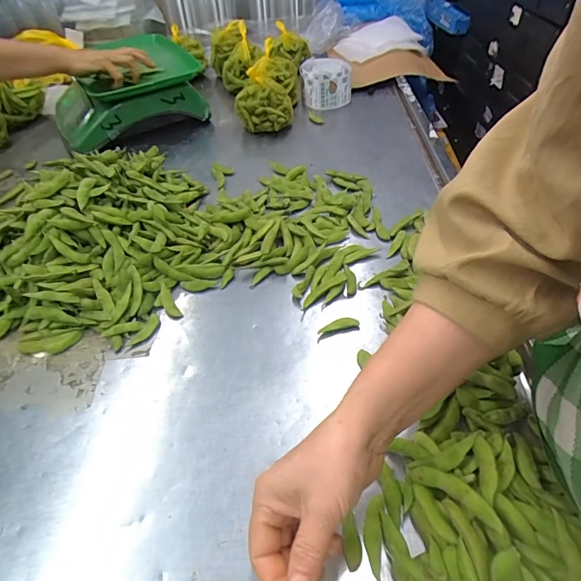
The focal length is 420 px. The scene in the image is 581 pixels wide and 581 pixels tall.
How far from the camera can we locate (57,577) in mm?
335

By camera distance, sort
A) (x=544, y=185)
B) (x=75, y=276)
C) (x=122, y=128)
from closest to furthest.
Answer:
(x=544, y=185), (x=75, y=276), (x=122, y=128)

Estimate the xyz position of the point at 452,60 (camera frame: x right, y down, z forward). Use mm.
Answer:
(453, -643, 1186)

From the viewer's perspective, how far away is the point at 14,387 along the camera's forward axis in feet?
1.50

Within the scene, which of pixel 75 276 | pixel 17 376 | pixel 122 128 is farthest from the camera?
pixel 122 128

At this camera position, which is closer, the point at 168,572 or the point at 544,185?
the point at 544,185

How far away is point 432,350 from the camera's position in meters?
0.29

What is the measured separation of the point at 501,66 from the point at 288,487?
1035mm

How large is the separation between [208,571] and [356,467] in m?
0.16

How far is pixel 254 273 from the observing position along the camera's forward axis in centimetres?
56.8

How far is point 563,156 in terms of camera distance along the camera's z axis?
246mm

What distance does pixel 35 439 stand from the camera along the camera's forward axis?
416 millimetres

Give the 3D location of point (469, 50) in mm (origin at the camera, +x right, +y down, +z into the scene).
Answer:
(461, -617, 1093)

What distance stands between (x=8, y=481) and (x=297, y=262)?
0.38m

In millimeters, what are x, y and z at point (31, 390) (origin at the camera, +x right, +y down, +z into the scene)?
(-278, 107, 455)

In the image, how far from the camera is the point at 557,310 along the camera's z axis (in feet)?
0.96

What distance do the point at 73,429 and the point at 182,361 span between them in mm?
124

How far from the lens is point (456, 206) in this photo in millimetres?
305

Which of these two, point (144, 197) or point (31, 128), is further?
point (31, 128)

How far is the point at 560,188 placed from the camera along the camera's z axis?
0.805 feet

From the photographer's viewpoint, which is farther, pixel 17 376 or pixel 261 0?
pixel 261 0

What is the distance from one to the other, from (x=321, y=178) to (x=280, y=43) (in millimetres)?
472

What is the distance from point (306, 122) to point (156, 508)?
2.476 feet
